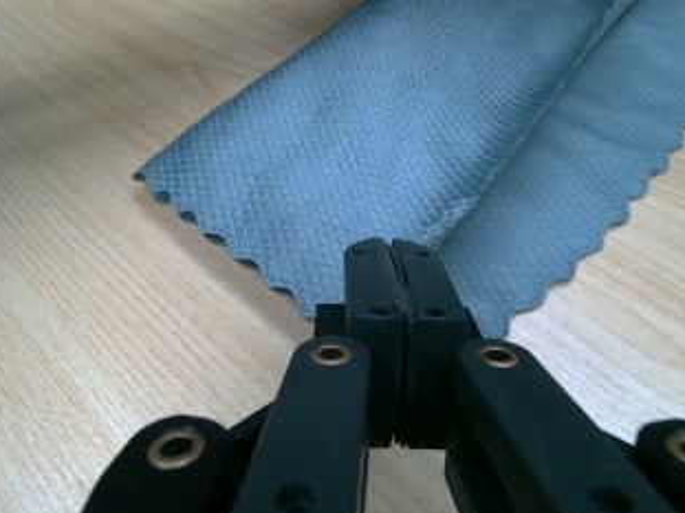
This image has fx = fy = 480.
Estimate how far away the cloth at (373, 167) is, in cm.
15.4
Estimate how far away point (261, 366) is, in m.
0.12
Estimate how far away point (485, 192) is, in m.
0.15
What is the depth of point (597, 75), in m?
0.18
